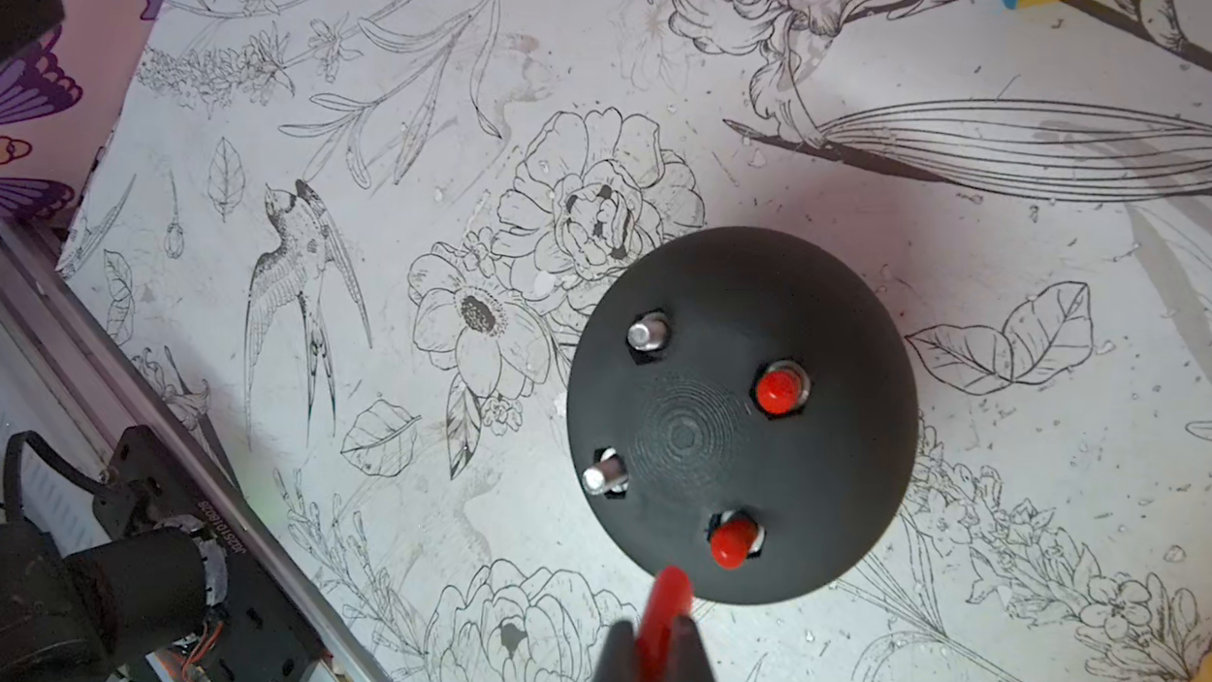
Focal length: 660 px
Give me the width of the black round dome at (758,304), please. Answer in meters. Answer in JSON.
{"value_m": 0.105}

